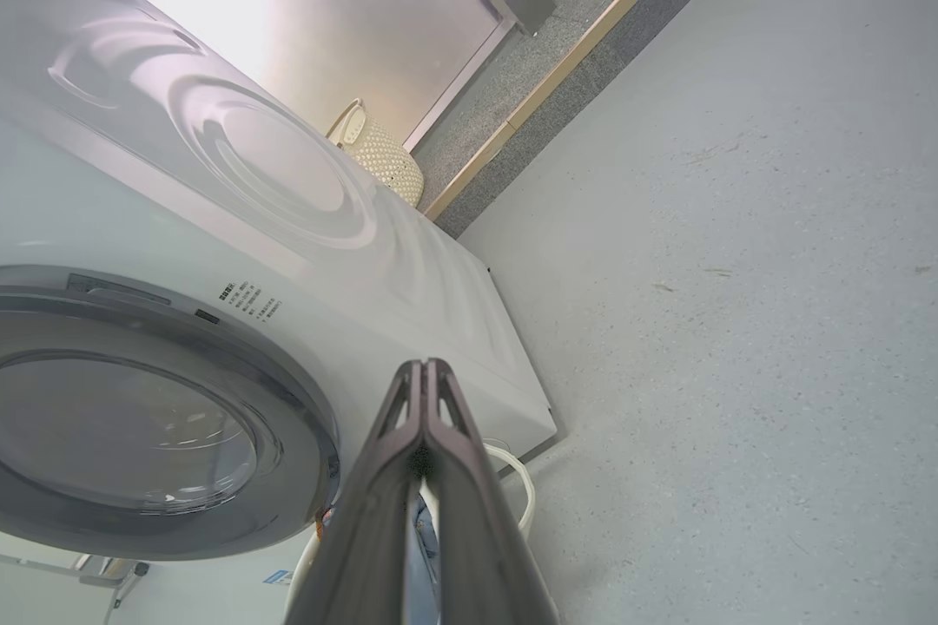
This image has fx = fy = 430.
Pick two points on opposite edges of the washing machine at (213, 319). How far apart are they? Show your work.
Real size: about 70.1 cm
Endpoints: (213, 52), (213, 556)
Size in pixels = 556 - 52 = 504 px
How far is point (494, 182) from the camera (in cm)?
108.4
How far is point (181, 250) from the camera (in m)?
0.354
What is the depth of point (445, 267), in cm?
72.7
